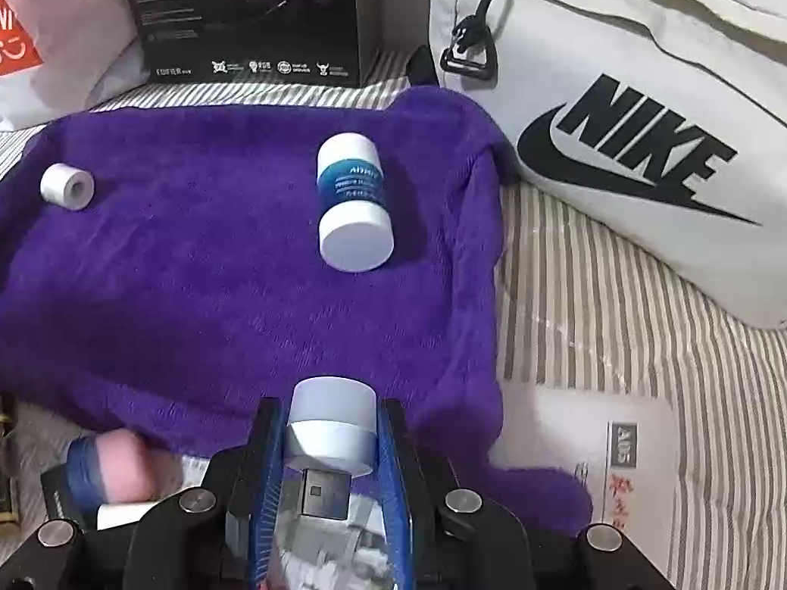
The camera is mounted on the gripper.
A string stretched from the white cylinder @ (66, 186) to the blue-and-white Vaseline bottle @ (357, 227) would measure twenty-one centimetres.
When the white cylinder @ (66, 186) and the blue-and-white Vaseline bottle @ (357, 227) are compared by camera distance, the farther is the white cylinder.
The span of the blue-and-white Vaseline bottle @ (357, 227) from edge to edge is three centimetres.
